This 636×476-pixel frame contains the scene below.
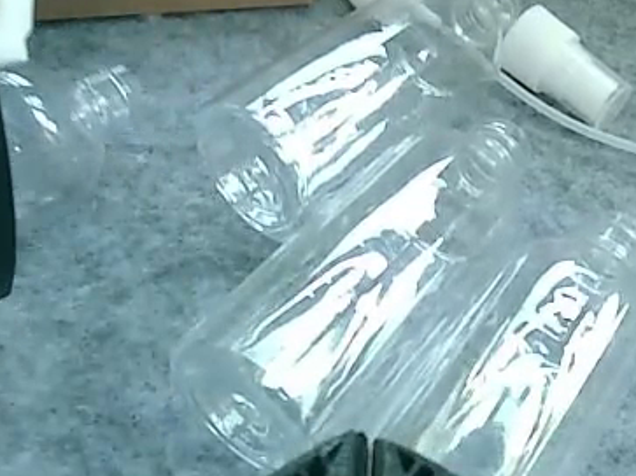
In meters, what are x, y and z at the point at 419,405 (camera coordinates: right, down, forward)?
(0.022, 0.037, 0.173)

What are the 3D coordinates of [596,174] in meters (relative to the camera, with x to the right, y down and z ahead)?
(0.085, -0.020, 0.237)

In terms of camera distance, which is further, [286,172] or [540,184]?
[540,184]

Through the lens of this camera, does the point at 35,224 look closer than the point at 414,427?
No

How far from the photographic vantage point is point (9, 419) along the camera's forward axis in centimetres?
18.8

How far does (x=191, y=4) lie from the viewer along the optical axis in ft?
0.898

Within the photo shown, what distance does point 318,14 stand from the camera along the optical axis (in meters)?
0.283

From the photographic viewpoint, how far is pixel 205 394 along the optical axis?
0.617ft

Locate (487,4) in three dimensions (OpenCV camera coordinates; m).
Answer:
(0.061, -0.084, 0.285)

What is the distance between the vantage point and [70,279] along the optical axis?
0.699ft

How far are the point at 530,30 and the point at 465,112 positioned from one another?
0.033 meters

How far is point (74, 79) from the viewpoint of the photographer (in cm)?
26.1

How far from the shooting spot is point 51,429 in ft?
0.612

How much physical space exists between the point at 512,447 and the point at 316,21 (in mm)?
168

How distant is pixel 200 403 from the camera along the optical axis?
0.188m

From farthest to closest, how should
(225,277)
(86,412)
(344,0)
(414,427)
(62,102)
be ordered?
(344,0) → (62,102) → (225,277) → (86,412) → (414,427)

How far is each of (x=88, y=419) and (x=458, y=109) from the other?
0.142 m

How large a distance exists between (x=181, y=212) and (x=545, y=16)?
0.129 meters

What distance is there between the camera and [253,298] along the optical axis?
7.81 inches

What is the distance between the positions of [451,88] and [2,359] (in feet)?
0.498

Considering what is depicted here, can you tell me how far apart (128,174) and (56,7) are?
7.1 cm

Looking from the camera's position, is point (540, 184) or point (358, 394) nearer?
point (358, 394)

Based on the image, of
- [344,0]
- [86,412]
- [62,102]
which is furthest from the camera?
[344,0]
